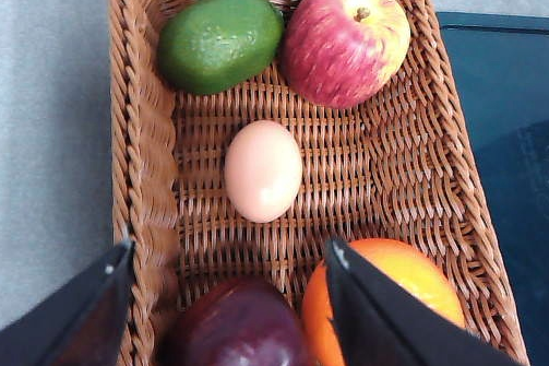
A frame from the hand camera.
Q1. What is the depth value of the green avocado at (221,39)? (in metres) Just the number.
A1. 0.270

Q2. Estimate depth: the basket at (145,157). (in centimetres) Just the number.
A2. 24.7

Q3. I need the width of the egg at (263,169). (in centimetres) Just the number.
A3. 4.4

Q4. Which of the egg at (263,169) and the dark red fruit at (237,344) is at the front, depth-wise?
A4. dark red fruit

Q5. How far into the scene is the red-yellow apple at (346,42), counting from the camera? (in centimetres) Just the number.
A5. 27.0

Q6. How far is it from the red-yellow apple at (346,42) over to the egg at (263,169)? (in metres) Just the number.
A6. 0.083

